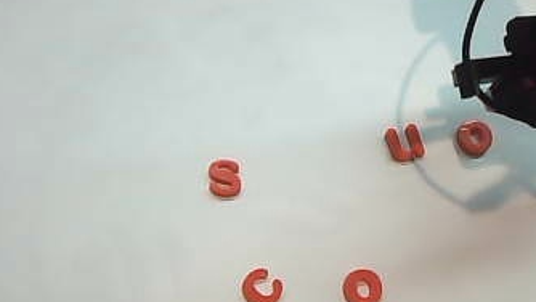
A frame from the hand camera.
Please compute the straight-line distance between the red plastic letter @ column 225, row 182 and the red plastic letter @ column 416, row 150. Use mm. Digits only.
130
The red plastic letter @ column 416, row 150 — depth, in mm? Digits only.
492
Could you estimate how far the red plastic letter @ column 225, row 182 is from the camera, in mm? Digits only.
455
